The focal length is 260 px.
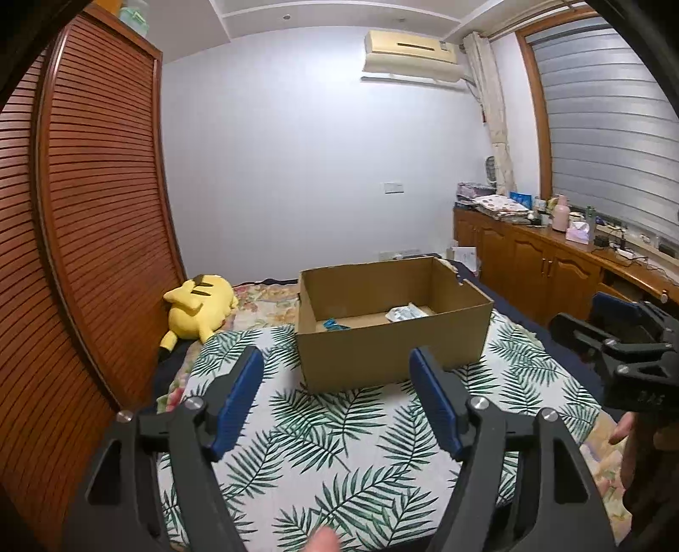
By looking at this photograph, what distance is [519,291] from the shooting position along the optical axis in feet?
4.90

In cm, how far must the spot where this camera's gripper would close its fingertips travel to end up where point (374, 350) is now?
24.0

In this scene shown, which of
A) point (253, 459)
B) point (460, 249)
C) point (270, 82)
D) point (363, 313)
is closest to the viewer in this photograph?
point (253, 459)

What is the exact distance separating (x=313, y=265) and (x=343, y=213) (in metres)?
0.52

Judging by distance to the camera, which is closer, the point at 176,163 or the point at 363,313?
the point at 363,313

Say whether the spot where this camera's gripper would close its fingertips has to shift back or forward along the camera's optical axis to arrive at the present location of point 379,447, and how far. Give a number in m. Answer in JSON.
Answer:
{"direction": "forward", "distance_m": 0.155}

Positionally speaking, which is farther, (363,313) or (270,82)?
(270,82)

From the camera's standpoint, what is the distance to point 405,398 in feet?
1.18

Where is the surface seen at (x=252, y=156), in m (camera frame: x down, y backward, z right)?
(-0.991, -1.820, -0.671)

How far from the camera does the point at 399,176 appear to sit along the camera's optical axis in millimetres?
2048

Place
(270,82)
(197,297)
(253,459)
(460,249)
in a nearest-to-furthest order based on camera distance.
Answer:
(253,459) → (197,297) → (270,82) → (460,249)

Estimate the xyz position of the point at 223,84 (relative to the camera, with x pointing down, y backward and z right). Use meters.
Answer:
(-1.610, -1.519, -0.934)

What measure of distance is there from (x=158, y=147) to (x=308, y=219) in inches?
53.42

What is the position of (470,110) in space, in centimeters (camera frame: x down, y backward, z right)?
(-163.6, -185.2, 126.6)

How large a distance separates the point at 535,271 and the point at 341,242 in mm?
1545

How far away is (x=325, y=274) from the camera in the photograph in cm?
55.3

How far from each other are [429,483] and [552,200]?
184.3 cm

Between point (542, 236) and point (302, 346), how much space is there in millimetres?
1586

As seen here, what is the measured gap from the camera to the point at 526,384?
1.075 feet

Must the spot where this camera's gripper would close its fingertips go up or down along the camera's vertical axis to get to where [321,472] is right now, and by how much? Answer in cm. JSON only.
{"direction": "down", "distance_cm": 19.8}

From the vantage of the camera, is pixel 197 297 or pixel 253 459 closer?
pixel 253 459

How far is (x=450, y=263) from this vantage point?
1539 millimetres

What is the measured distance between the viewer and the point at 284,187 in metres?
1.96

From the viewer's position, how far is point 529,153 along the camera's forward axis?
145.6 cm

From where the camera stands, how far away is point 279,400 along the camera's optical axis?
37.5 cm

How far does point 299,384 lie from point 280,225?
182.6cm

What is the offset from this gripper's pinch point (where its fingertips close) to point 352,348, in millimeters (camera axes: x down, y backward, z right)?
(57, -220, 20)
